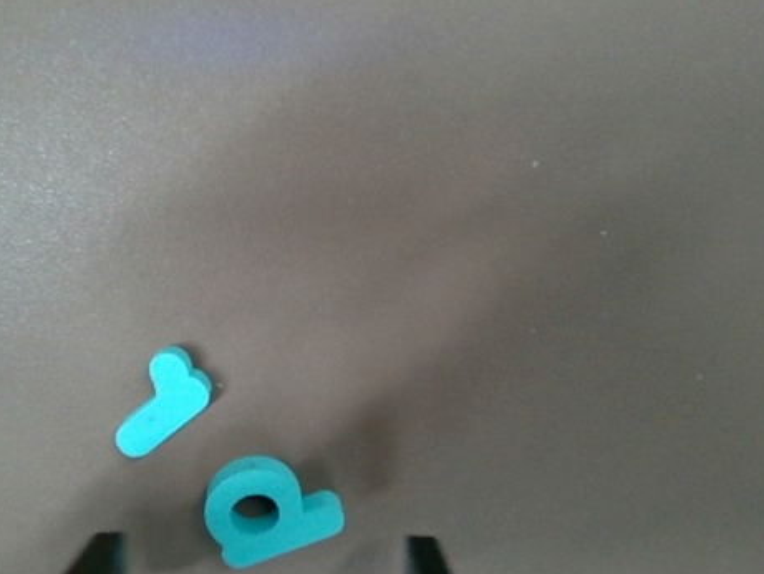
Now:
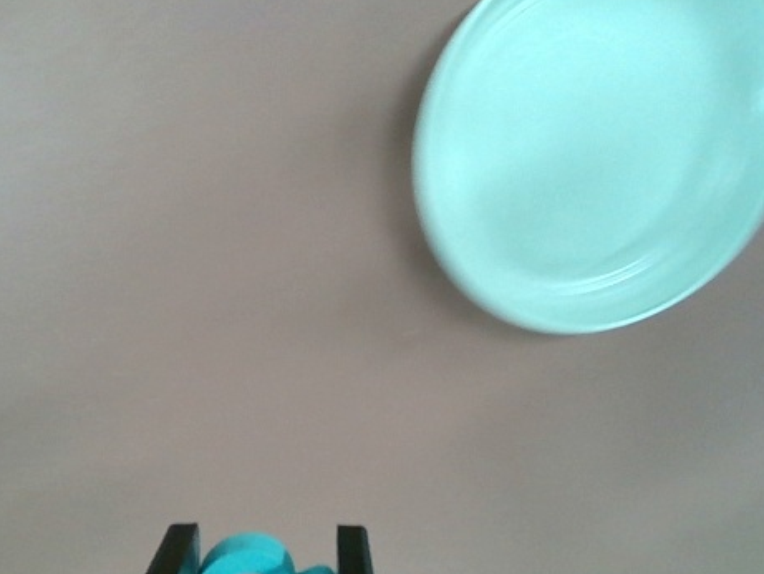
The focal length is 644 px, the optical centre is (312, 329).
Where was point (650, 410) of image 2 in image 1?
out of view
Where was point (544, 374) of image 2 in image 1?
out of view
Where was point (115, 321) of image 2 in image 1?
[530, 16]
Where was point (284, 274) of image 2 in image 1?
out of view
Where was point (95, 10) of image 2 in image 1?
out of view
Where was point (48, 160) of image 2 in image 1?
out of view
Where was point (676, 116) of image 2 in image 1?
out of view
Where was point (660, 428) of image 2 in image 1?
out of view
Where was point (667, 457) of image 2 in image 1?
out of view
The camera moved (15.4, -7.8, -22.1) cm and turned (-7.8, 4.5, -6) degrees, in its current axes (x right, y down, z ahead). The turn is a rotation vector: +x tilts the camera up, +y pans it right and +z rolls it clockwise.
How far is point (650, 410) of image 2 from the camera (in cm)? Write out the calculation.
In image 1: out of view, so can't triangulate
Depth ~ 41.0 cm
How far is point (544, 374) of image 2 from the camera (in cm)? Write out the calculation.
In image 1: out of view, so can't triangulate
Depth ~ 39.3 cm
